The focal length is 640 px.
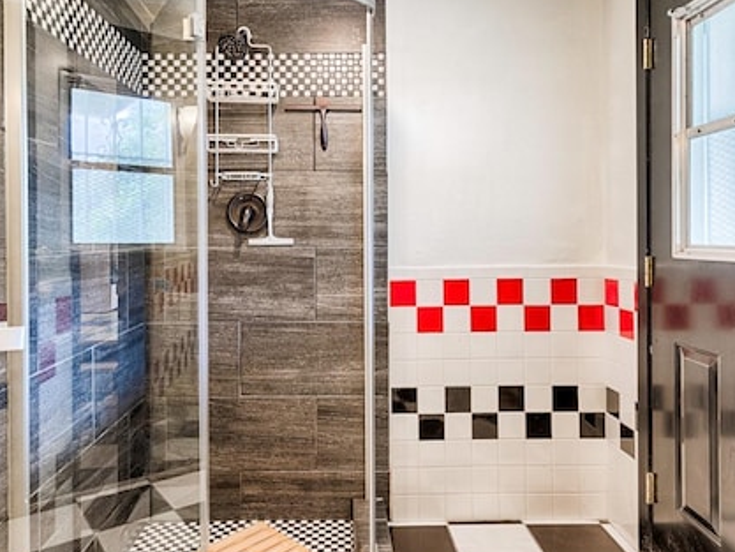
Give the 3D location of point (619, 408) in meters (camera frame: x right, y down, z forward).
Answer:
(0.94, 0.49, 2.36)

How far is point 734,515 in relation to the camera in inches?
66.2

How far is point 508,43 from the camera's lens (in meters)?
2.50

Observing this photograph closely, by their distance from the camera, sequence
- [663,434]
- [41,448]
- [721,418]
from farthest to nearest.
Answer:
[663,434], [721,418], [41,448]

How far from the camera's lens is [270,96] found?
241cm

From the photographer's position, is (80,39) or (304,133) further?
(304,133)

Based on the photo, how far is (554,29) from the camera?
8.21 feet

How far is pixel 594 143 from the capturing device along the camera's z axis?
8.25 ft

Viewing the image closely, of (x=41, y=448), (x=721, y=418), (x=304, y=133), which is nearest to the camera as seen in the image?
(x=41, y=448)

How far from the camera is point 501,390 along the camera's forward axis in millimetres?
2523

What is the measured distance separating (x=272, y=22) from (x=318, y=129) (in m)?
0.44

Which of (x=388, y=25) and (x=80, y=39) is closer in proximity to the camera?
(x=80, y=39)

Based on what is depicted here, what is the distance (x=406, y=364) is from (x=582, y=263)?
81 centimetres

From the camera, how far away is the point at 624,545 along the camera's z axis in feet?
7.49

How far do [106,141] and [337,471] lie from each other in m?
1.48

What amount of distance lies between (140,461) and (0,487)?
1.43 feet

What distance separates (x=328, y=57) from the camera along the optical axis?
7.91 feet

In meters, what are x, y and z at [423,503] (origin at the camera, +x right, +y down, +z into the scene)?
(0.22, 0.89, 2.53)

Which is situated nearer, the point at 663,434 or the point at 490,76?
the point at 663,434

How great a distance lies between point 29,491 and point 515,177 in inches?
75.4

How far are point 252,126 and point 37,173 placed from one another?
3.55 ft

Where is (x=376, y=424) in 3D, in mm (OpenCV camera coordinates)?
(36, 576, 2508)

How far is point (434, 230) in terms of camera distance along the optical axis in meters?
2.53
